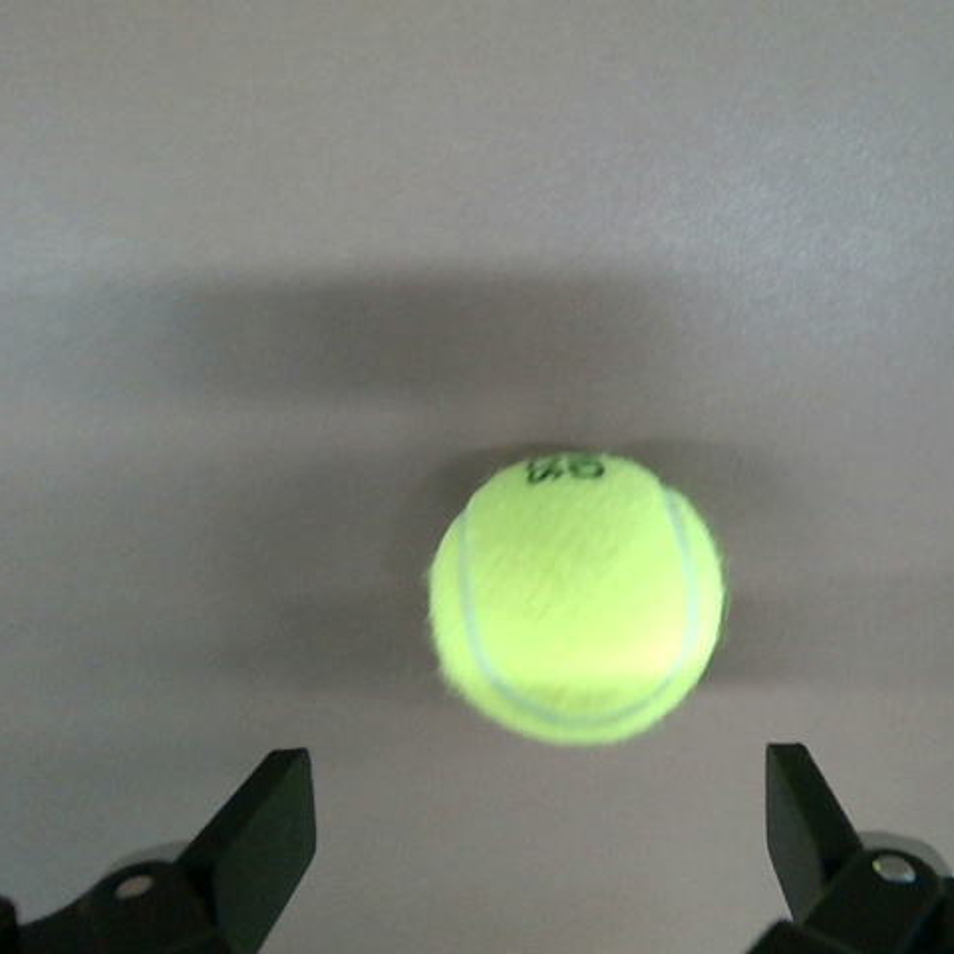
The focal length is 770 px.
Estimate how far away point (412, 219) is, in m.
0.192
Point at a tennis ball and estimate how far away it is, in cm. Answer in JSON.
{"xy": [575, 581], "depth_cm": 15.8}
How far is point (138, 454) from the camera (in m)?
0.207
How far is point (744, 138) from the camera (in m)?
0.186
